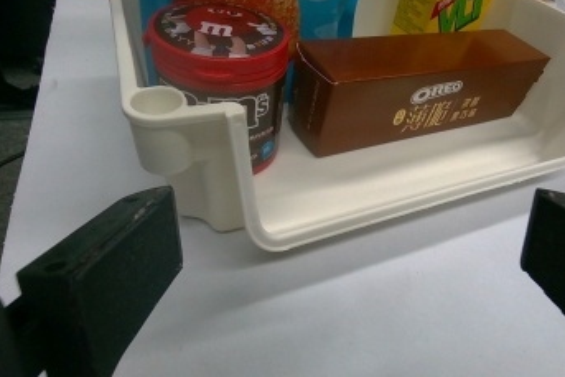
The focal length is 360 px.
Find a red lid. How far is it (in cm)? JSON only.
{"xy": [216, 60], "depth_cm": 14.8}
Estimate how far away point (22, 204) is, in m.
0.167
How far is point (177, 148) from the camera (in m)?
0.118
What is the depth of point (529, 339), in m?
0.157
